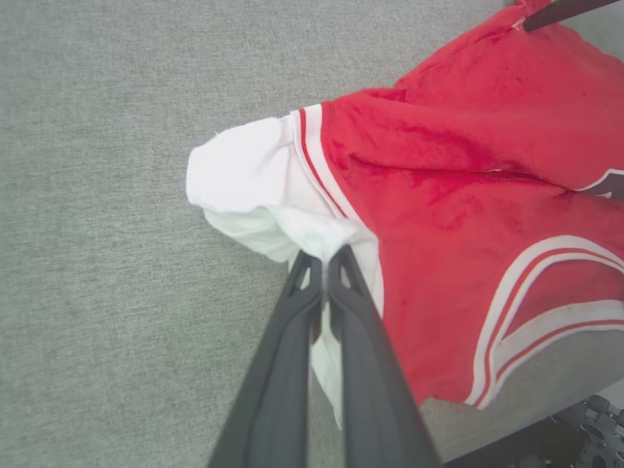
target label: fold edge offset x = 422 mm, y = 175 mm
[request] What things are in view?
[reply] A red and white garment, a grey surface, dark gripper fingers, another dark tool tip and some dark machinery are in view.
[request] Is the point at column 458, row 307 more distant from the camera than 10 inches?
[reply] No
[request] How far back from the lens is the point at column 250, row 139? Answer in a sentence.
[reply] Its depth is about 5.8 inches.
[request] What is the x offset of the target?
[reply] 422 mm
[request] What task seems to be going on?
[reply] A robot gripper seems to be handling a garment, perhaps to fold or straighten it.
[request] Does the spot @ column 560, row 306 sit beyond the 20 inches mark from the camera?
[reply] No
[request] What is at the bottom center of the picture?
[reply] It is a pair of dark gripper fingers pinching white fabric.
